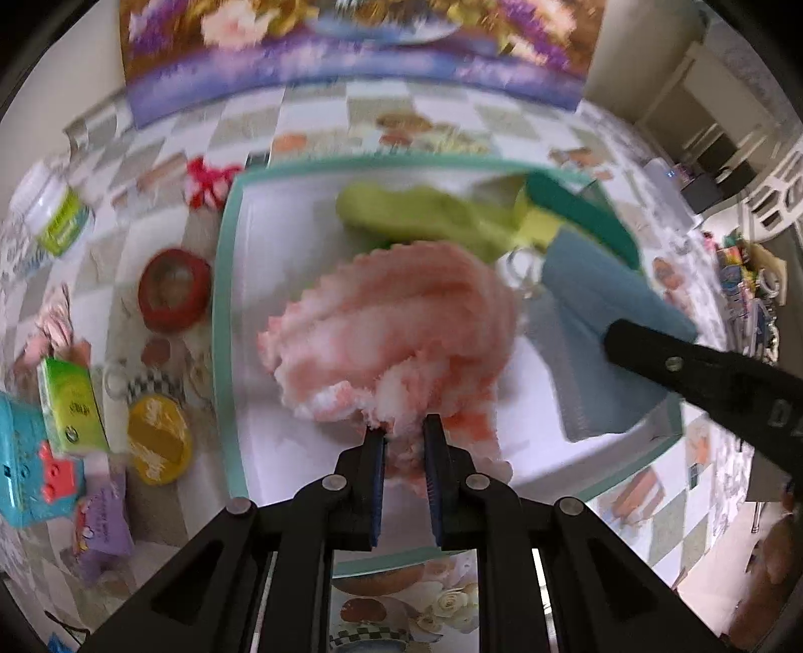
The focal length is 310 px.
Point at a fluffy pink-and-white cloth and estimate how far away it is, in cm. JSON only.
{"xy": [396, 321], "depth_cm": 12.1}
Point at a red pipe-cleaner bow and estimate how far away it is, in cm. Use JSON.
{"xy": [206, 181], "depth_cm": 16.5}
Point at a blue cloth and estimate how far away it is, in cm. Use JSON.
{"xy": [602, 301], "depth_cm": 11.3}
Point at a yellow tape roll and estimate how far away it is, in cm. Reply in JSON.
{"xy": [158, 437], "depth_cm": 12.5}
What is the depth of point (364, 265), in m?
0.126
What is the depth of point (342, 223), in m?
0.186
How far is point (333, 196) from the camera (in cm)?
19.1
